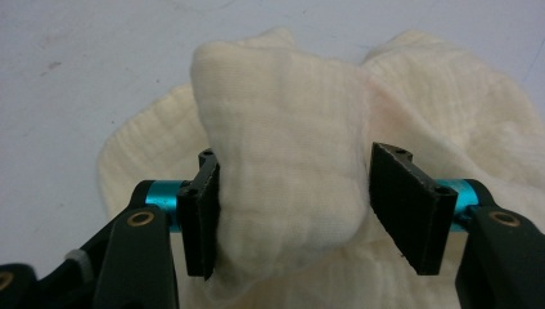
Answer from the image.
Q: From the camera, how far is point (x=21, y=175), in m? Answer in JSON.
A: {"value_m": 0.152}
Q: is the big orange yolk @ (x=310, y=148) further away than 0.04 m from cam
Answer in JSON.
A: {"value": null}
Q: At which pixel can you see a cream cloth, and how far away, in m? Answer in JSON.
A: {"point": [289, 174], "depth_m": 0.076}
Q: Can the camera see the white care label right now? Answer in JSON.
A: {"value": false}
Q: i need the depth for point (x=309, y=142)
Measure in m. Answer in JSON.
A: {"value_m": 0.081}
